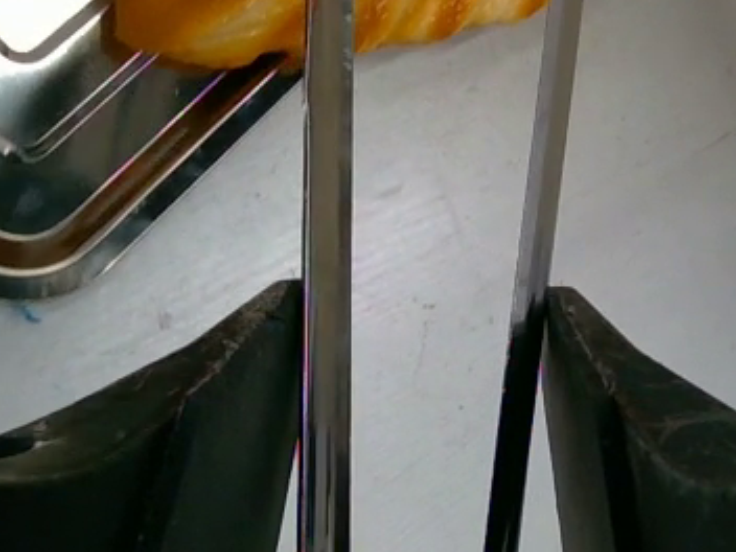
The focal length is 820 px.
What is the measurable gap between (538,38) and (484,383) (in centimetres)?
16.0

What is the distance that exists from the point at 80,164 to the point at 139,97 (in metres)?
0.031

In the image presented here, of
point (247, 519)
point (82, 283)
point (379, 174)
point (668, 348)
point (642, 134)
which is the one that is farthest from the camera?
point (668, 348)

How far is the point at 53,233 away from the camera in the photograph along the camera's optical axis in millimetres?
292

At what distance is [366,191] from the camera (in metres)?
0.341

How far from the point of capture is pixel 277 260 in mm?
329

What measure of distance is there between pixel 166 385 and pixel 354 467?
0.268 meters

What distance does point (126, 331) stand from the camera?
1.016 ft

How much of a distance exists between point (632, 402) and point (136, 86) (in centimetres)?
24.9

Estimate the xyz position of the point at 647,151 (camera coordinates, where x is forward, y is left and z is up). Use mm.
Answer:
(401, -141, 63)

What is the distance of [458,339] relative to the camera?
0.371 meters

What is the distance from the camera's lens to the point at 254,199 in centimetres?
32.1

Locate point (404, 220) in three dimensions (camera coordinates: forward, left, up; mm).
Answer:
(350, -16, 24)

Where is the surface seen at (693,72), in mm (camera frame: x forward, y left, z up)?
(407, -169, 106)

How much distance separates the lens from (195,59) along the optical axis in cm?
27.5

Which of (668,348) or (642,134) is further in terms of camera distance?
(668,348)

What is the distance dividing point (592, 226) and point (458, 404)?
0.354 feet

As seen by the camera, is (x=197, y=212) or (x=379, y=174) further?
(x=379, y=174)

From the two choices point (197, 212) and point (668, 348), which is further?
point (668, 348)

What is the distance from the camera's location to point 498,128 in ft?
1.189

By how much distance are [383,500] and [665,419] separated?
11.62 inches

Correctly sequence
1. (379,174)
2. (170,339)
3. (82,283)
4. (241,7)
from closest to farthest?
(241,7) < (82,283) < (170,339) < (379,174)

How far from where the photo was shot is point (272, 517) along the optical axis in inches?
5.06
